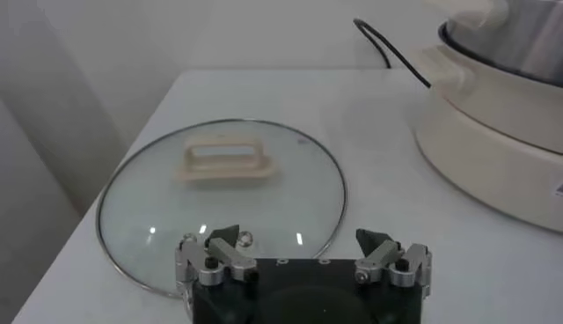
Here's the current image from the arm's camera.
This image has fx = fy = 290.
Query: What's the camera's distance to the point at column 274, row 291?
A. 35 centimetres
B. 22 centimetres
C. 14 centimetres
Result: C
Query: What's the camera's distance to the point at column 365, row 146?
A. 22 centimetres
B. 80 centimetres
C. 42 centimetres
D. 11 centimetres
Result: C
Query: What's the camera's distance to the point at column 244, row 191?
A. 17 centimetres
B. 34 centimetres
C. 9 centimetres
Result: B
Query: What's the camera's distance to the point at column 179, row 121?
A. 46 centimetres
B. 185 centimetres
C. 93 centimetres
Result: A
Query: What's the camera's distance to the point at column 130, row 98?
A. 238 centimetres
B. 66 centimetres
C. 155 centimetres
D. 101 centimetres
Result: B
